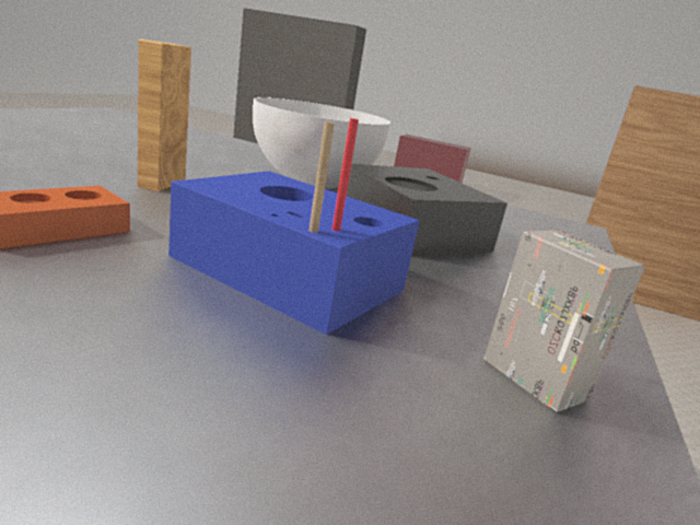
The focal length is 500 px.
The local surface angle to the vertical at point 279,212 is 89°.
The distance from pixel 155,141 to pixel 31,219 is 168 millimeters.
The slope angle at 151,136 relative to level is 90°.
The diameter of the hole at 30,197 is 25 millimeters.
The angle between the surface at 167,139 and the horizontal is 90°.
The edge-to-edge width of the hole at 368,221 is 20 millimeters.
